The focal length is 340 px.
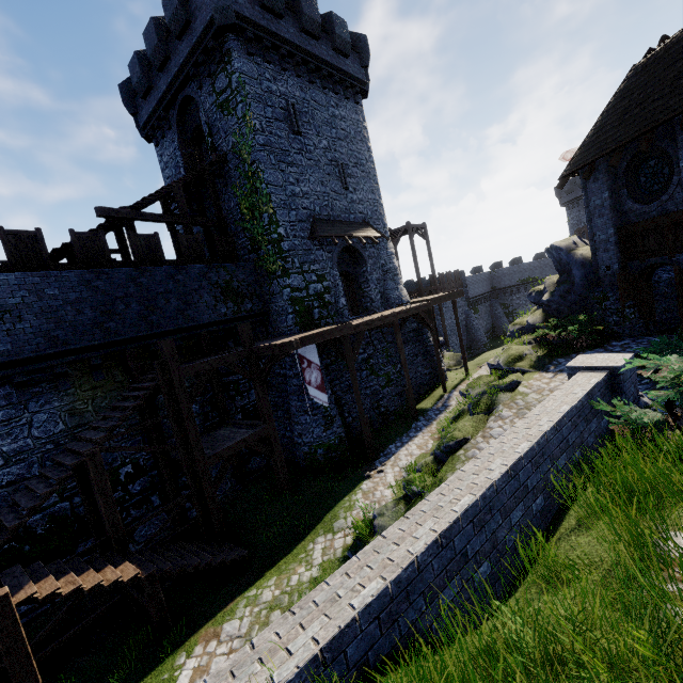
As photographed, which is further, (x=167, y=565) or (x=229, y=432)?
(x=229, y=432)

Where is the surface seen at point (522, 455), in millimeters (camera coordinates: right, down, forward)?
(2425, 1524, 4578)

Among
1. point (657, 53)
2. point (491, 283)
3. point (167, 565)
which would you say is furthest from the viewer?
point (491, 283)

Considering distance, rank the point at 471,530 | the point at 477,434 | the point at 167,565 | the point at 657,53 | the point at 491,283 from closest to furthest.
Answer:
the point at 471,530 < the point at 167,565 < the point at 477,434 < the point at 657,53 < the point at 491,283

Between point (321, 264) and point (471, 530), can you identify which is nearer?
point (471, 530)

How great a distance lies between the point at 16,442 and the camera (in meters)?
10.3

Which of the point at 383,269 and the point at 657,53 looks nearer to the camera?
the point at 657,53

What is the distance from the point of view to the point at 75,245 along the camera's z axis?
40.7 ft

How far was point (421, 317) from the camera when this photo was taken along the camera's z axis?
64.9 feet

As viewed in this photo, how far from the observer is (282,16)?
659 inches

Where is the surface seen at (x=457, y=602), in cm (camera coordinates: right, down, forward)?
(122, 274, 358)

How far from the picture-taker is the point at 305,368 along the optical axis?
13164 mm

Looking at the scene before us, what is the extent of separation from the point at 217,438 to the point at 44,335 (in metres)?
6.53

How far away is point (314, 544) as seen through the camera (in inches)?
409

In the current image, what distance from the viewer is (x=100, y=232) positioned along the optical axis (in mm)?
13078

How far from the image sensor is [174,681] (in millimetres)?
7082

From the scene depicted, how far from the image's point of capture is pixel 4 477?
10039 mm

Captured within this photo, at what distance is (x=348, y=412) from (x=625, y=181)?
598 inches

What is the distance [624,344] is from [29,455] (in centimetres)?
2117

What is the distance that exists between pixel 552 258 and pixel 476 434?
1237cm

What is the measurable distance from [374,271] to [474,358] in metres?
20.5

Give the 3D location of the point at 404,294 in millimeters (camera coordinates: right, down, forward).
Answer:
(4250, -3179, 22859)

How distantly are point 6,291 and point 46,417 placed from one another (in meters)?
4.02
